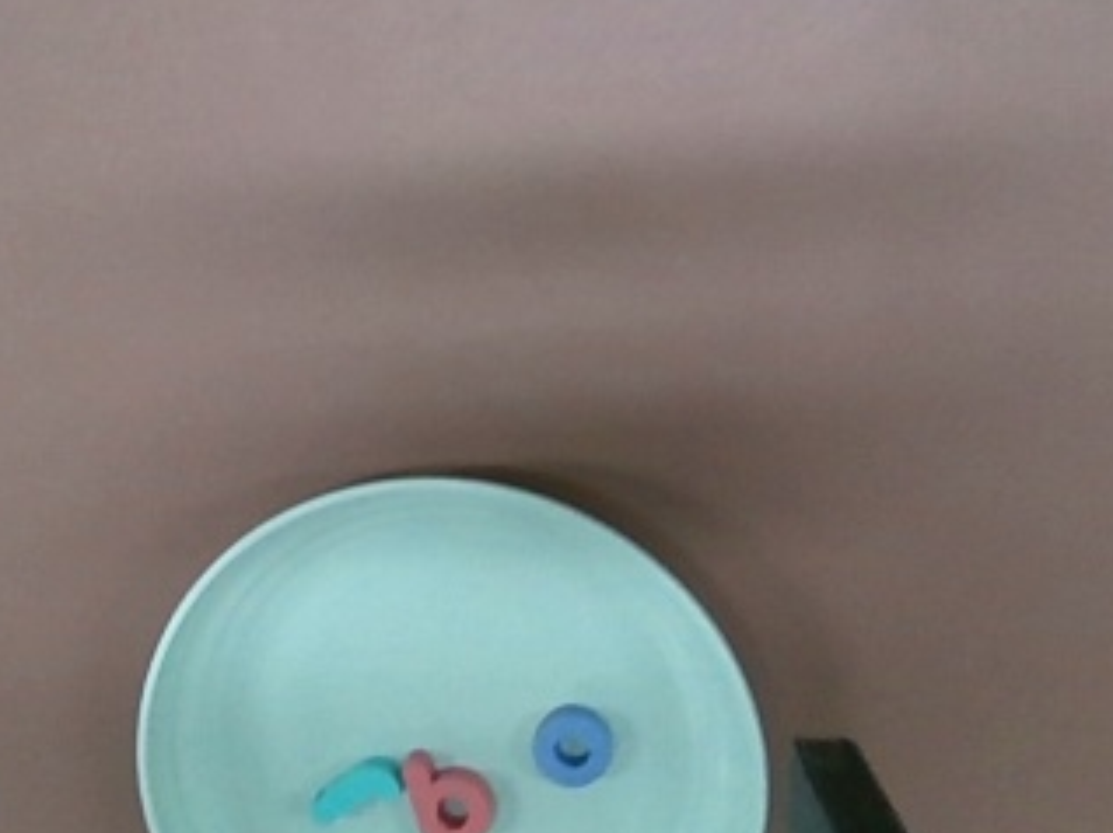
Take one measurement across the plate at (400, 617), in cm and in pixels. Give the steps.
Physical span ~ 19.7 cm
Edge pixels: (141, 771), (764, 771)
Apparent span = 764 - 141 = 623 px
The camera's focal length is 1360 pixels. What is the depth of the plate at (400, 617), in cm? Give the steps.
Distance = focal length * physical span / apparent span = 1360 * 19.7 / 623 = 43.0 cm
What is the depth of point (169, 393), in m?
0.44
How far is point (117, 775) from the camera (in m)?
0.46
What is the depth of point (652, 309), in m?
0.42
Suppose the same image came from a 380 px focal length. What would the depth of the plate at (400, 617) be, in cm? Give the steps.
Distance = focal length * physical span / apparent span = 380 * 19.7 / 623 = 12.0 cm
